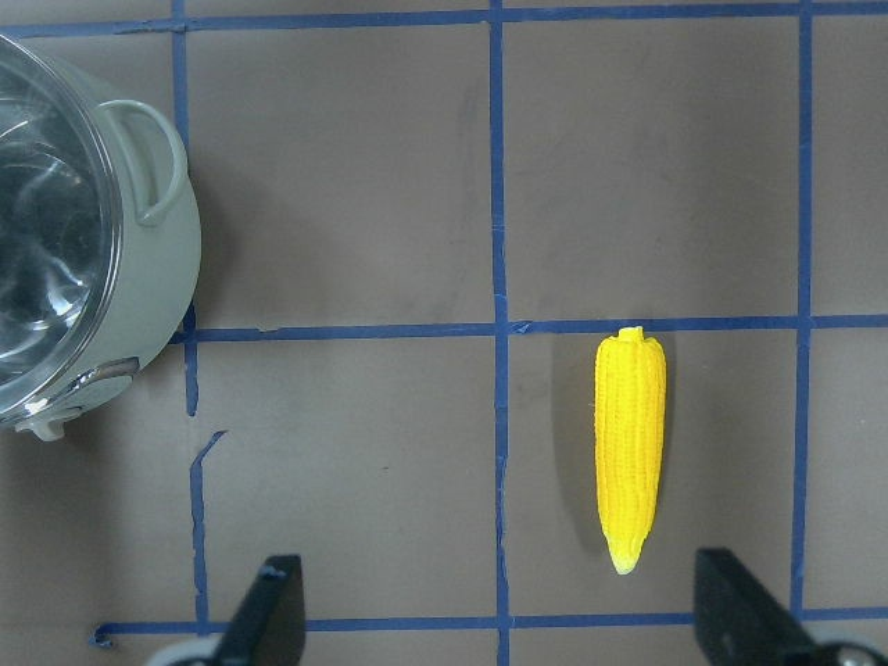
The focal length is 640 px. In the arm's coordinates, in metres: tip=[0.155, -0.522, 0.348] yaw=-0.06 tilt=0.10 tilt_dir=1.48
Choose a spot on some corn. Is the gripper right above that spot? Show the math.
Corn: at (630, 361)
Where the gripper would land: (465, 406)
Offset right in the picture ≈ 0.117 m
Offset up in the picture ≈ 0.035 m
Picture right, in the arm's axes = (cos(yaw), sin(yaw)) = (cos(-0.06), sin(-0.06)) = (0.998, -0.060)
Picture up, in the arm's axes = (-sin(yaw), cos(yaw)) = (0.060, 0.998)
Move = offset right · picture right + offset up · picture up = 0.117 · (0.998, -0.060) + 0.035 · (0.060, 0.998) = (0.119, 0.028) m
Goal = tip + move = (0.155, -0.522) + (0.119, 0.028) = (0.274, -0.494) m
Distance to move = √(0.119² + 0.028²) = 0.122 m
Lined up (within 0.02 m)? 0.122 ≥ 0.02, so no
